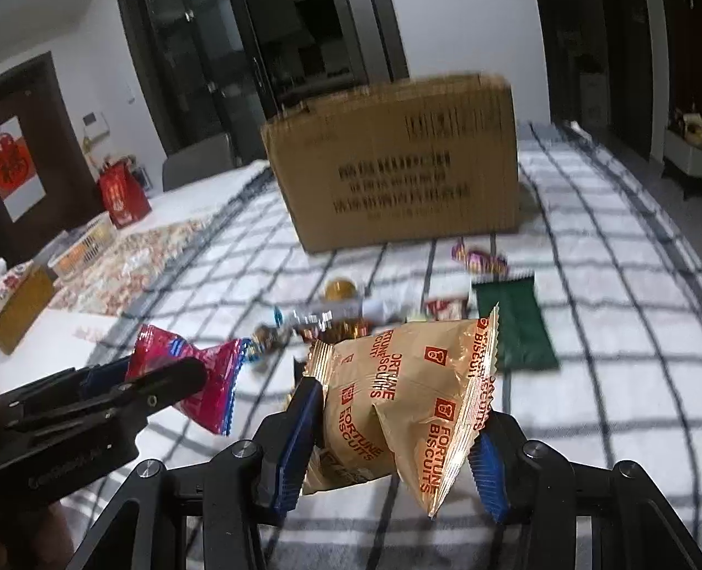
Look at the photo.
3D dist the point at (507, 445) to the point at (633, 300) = 22.4cm.
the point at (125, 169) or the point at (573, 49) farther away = The point at (573, 49).
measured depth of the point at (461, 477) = 15.7cm.
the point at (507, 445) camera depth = 7.5cm.
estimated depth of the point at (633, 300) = 20.1cm.
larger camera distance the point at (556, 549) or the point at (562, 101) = The point at (562, 101).
